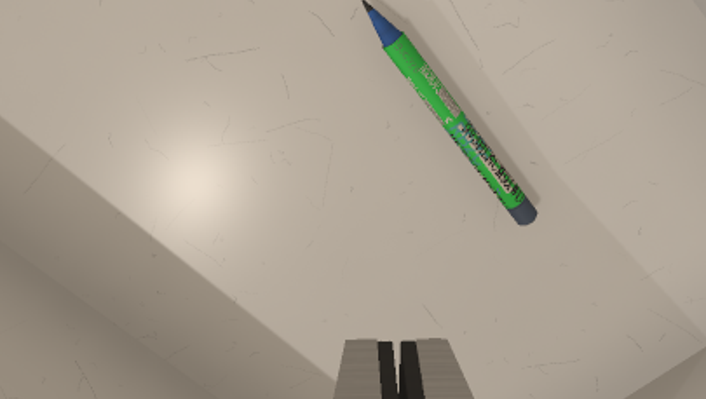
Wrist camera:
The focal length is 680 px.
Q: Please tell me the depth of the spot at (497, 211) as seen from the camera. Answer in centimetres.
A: 22.5 cm
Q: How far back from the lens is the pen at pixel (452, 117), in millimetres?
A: 201 mm
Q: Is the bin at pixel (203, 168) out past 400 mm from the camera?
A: no
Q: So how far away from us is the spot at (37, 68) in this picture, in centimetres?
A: 19.9 cm
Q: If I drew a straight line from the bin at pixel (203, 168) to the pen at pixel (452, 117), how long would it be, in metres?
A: 0.080 m
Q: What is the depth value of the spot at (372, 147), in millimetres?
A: 213 mm
